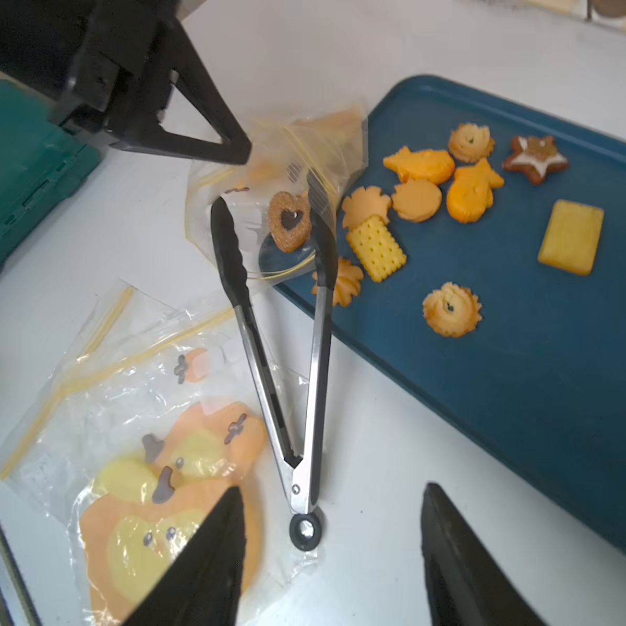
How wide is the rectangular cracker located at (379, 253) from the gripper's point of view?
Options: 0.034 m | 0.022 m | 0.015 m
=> 0.034 m
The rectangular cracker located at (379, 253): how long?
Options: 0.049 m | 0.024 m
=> 0.049 m
